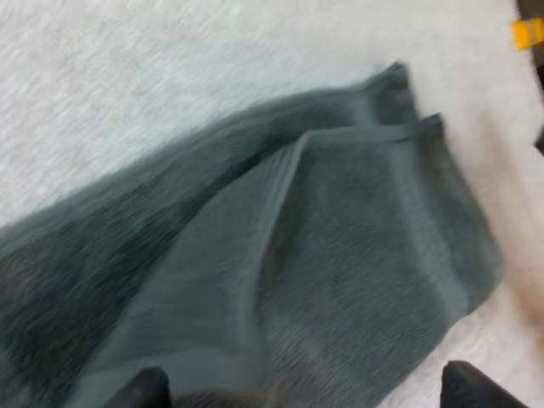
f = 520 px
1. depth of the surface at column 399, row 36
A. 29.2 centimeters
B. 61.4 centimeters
A
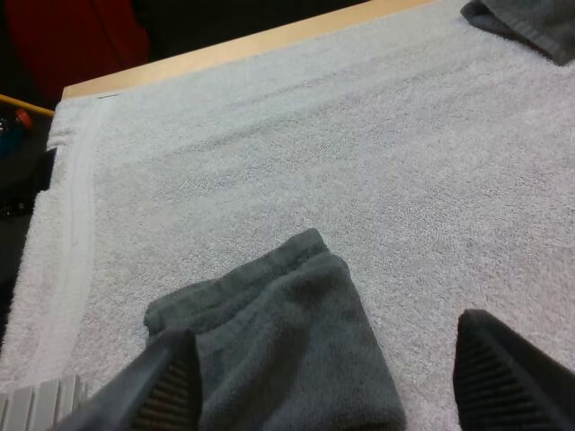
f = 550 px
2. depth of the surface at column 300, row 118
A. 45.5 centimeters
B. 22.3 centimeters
A
